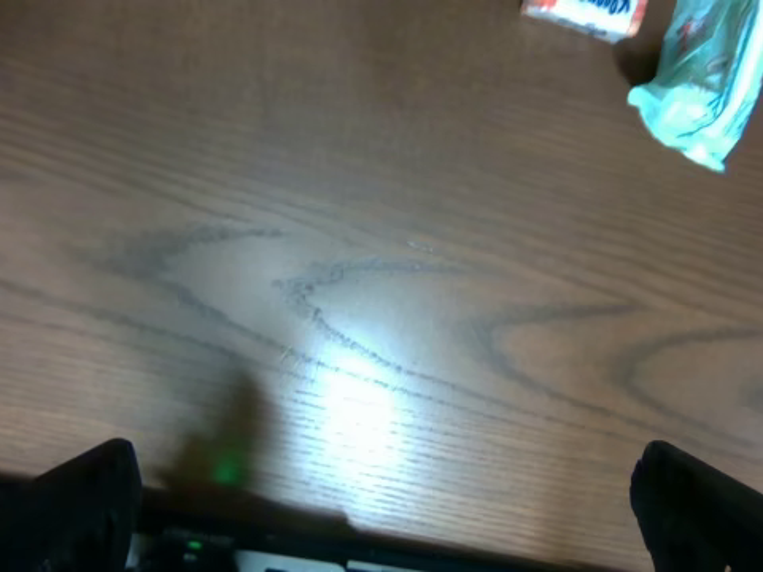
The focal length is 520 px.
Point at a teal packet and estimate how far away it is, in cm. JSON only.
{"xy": [693, 104], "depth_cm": 24.0}
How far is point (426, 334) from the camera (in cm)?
31.7
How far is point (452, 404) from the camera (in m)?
0.332
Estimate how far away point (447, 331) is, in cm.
31.7
